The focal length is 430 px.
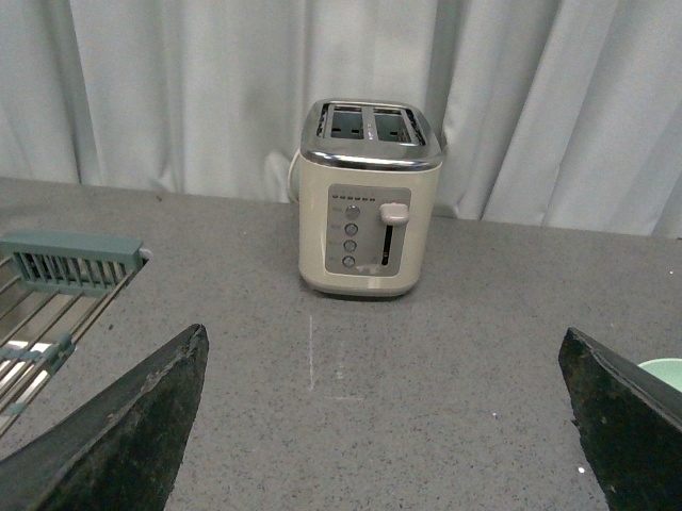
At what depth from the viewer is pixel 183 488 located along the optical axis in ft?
1.040

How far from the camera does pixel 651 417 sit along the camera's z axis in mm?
72

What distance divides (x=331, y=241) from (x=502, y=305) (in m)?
0.234

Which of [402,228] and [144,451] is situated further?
[402,228]

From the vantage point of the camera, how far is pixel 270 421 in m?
0.371

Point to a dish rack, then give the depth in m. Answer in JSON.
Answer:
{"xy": [53, 286], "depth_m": 0.606}

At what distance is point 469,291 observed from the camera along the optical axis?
0.552 metres

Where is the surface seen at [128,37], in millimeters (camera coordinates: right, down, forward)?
(-309, -327, 614)

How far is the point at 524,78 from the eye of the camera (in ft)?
1.957

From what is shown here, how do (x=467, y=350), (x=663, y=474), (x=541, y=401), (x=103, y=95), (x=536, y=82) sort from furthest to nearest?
1. (x=103, y=95)
2. (x=536, y=82)
3. (x=467, y=350)
4. (x=541, y=401)
5. (x=663, y=474)

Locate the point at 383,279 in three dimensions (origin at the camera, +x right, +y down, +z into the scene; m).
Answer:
(0.049, 0.020, 0.493)

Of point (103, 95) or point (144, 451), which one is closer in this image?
point (144, 451)

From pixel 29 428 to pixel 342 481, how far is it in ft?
0.876

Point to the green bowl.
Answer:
(662, 371)

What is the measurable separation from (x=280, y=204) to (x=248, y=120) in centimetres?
14.8

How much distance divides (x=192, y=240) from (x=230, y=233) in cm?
5.6

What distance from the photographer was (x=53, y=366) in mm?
440

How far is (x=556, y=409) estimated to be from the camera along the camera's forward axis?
0.398 meters

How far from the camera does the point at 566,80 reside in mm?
572
